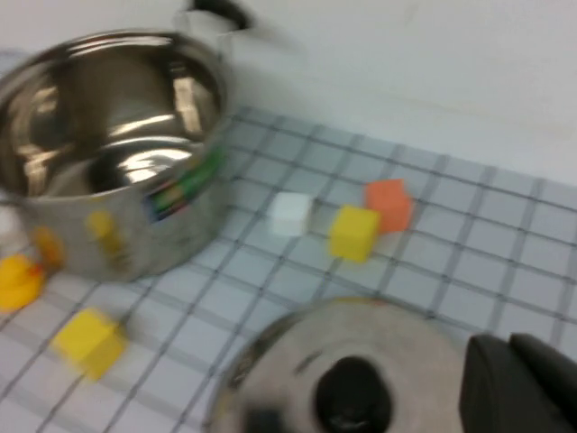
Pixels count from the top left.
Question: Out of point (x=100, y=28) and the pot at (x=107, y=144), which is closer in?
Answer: the pot at (x=107, y=144)

